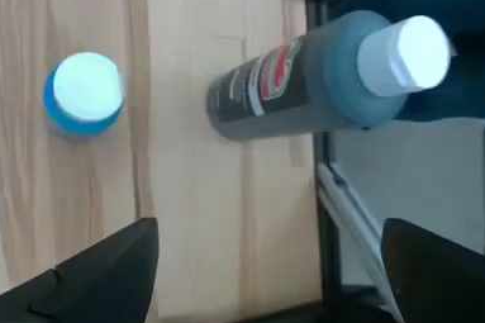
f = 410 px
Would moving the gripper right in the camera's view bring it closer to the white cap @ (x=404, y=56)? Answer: yes
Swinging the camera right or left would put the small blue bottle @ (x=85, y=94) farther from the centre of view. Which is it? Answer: right
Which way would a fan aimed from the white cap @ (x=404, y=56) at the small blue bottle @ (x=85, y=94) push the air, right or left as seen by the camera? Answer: left
